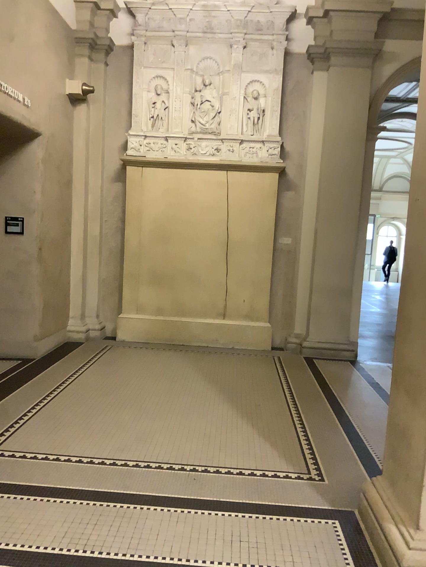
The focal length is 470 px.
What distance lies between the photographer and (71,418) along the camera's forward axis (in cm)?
393

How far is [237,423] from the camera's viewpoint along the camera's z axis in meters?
4.05

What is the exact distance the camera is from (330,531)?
262 cm

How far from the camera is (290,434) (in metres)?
3.89

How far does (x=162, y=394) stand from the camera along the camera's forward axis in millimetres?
4641

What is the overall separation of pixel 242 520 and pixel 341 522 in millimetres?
572

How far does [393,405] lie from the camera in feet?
8.62

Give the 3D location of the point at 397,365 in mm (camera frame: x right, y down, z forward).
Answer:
(1022, 488, 2613)

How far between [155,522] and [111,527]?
240 millimetres

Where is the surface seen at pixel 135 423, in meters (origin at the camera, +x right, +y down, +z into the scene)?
(-0.64, 1.21, 3.93)

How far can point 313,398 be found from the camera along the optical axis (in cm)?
471

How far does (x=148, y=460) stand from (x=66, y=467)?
1.80ft

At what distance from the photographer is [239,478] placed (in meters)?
3.15

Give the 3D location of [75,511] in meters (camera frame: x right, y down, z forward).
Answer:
(-0.78, 1.33, 2.69)

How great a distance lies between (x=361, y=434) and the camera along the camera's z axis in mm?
4008
